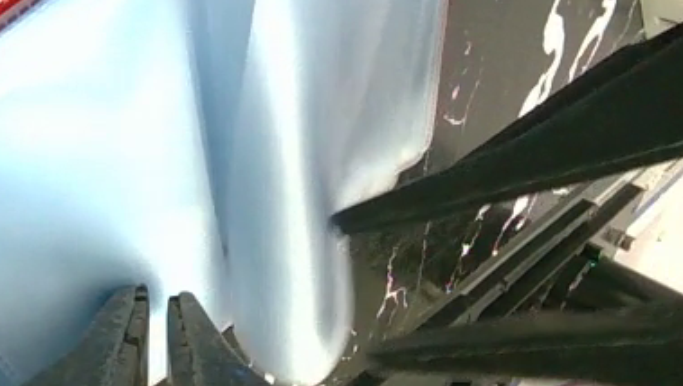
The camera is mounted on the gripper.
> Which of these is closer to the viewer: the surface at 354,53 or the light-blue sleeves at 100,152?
light-blue sleeves at 100,152
